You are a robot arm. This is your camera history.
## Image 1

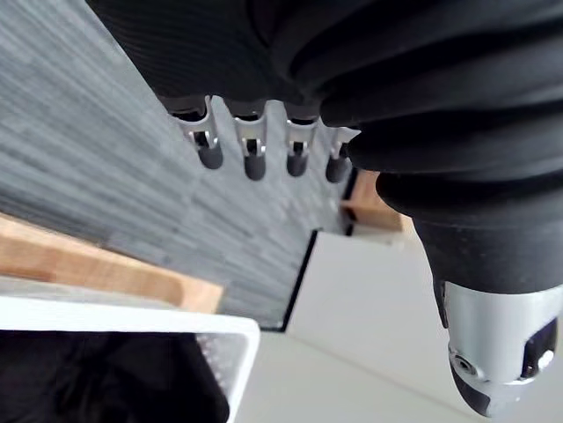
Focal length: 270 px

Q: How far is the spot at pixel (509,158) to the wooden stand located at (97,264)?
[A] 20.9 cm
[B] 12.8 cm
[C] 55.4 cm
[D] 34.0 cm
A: D
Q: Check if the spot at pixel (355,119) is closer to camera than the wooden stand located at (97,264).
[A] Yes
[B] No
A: A
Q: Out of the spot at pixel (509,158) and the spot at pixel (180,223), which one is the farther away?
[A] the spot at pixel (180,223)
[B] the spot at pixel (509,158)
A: A
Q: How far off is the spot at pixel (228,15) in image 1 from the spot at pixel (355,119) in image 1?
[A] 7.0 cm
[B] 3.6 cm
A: B
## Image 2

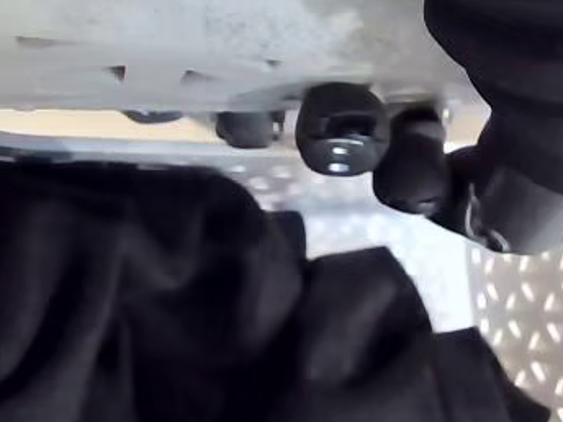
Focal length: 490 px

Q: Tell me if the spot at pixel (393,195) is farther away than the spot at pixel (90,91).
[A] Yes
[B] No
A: A
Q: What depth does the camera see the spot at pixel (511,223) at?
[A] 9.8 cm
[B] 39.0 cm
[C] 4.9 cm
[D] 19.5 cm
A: A
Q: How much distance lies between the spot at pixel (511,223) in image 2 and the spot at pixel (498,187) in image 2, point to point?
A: 0.9 cm
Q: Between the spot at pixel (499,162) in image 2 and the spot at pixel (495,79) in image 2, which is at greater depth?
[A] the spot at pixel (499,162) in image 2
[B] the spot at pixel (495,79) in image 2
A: A
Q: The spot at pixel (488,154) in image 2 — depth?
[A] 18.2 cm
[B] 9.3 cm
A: B
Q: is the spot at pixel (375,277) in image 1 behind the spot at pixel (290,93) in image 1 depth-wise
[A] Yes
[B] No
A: A
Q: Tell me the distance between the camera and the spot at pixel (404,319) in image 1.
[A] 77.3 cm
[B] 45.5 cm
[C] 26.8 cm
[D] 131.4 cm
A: D
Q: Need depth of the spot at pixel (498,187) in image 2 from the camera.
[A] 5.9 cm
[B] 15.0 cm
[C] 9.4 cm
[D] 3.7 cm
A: C
